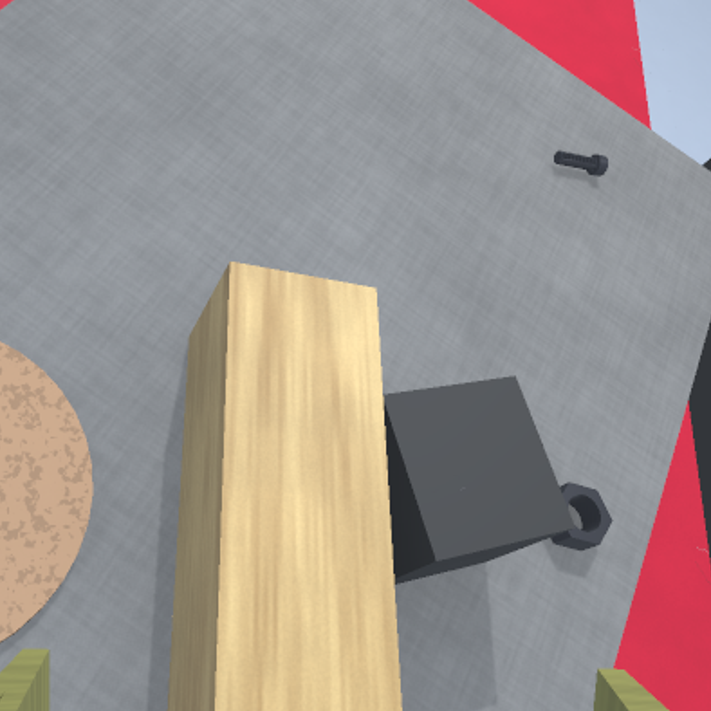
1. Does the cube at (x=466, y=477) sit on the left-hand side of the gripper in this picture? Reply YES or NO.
NO
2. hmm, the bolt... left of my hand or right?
right
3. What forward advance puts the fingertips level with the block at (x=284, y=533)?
79 mm
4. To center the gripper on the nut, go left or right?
right
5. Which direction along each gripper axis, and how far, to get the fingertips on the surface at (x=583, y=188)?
131 mm to the right / 84 mm up / 261 mm forward
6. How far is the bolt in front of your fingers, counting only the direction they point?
260 mm
